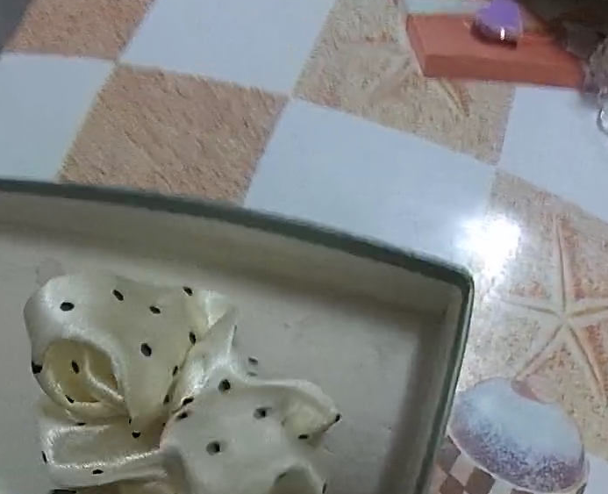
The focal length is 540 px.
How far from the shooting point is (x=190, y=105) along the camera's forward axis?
174 millimetres

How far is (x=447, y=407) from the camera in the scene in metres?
0.10

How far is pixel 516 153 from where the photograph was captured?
0.16 m

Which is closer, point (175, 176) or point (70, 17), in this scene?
point (175, 176)

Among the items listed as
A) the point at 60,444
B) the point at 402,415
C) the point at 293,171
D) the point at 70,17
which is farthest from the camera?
the point at 70,17

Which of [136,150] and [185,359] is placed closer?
[185,359]

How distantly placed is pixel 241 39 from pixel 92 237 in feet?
0.28

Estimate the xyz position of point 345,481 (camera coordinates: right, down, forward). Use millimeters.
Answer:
(12, 59, 129)

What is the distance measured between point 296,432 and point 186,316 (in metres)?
0.03

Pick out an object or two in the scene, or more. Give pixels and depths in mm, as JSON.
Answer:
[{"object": "checkered tabletop", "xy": [335, 60], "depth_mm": 173}, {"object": "cream polka-dot scrunchie", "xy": [185, 462], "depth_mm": 93}]

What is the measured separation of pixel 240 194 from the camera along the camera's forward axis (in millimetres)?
162

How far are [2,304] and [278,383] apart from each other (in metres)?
0.10

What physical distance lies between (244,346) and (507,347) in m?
0.07

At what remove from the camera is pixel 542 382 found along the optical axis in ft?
0.45

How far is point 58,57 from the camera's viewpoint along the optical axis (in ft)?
0.63

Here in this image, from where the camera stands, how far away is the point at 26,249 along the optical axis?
16.0 cm

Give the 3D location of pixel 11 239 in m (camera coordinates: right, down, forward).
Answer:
(-0.096, -0.006, 0.162)

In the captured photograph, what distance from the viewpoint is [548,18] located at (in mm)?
171
